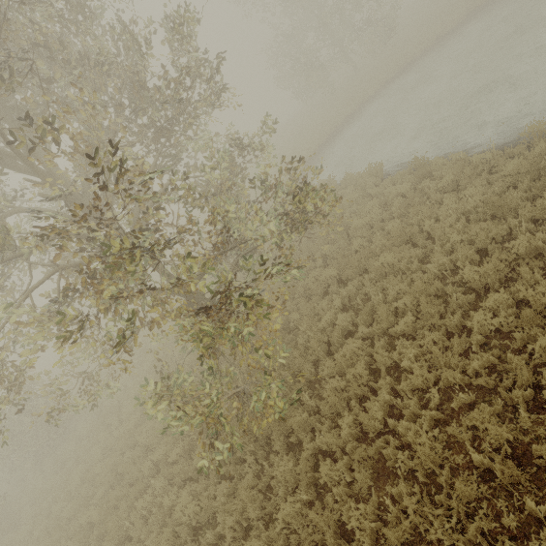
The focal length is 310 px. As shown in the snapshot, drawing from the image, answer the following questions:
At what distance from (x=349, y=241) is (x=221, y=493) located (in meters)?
9.13

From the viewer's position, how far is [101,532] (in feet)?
30.1

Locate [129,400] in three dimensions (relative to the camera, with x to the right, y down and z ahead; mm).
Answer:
(-6744, 5976, 14178)

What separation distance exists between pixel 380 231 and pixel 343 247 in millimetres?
1495

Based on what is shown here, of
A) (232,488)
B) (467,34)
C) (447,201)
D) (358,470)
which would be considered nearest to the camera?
(358,470)

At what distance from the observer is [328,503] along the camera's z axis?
5.90 m

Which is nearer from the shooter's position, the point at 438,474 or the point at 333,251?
the point at 438,474

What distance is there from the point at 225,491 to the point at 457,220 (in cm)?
953

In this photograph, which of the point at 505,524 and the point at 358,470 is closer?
the point at 505,524

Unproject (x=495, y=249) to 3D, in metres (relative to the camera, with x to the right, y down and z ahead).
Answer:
(5.31, -0.56, 7.57)

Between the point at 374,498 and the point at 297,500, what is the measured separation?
1.61 m

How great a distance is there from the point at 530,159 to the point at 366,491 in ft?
30.1

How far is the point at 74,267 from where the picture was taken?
24.2 feet

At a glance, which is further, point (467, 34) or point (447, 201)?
point (467, 34)

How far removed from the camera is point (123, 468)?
33.5ft

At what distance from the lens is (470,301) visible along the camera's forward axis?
7.01m

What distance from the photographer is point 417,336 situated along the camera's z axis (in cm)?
711

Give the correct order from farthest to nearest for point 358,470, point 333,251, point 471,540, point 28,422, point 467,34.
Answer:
point 467,34 → point 28,422 → point 333,251 → point 358,470 → point 471,540

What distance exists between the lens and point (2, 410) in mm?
14184

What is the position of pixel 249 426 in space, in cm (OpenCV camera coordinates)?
(-65, 415, 823)

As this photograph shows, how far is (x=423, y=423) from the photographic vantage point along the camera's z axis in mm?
5830

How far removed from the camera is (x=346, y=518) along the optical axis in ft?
17.8
